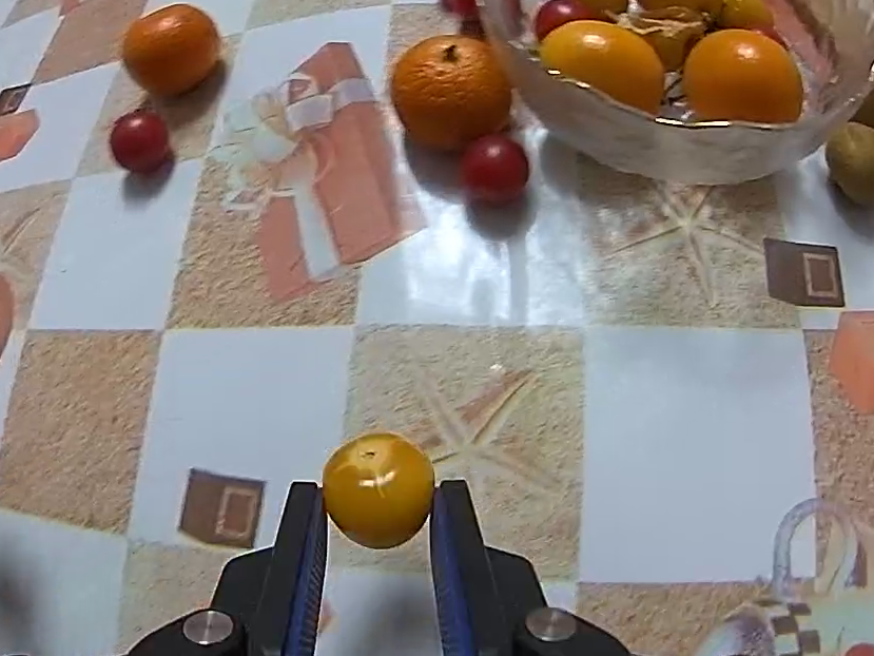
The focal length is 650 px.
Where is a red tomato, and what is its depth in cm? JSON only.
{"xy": [492, 165], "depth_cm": 17.1}
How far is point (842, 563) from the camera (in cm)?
12.3
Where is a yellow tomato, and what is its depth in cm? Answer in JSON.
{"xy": [375, 484], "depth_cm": 11.1}
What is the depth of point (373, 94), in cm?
21.0
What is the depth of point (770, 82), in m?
0.140
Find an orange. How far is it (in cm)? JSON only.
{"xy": [451, 94], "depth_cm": 17.1}
